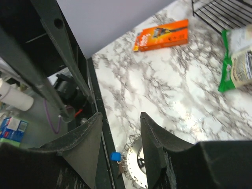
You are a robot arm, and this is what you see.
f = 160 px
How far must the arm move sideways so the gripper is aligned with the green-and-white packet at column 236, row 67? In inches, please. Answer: Right 10.1 inches
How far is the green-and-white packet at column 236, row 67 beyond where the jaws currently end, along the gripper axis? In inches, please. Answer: 7.5 inches
